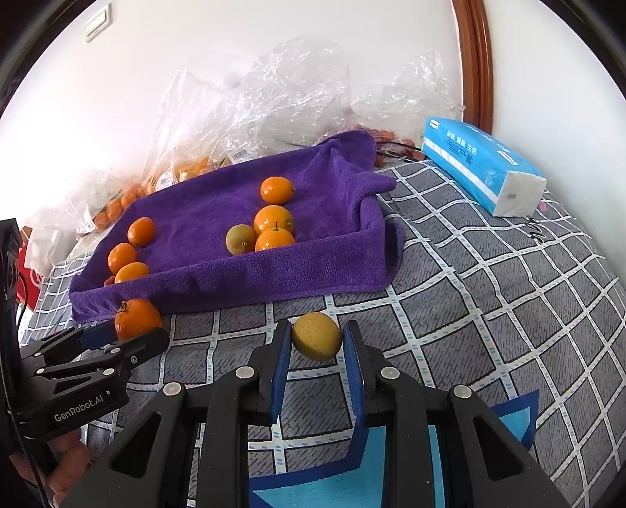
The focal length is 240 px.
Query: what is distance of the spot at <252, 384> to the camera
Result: Around 0.073 metres.
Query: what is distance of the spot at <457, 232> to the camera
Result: Around 0.178 metres.
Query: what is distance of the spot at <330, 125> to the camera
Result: Around 0.306 metres.
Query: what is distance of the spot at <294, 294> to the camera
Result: Around 0.163 metres.
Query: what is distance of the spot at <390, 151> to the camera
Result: Around 0.308 metres.
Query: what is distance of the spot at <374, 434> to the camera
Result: Around 0.096 metres.
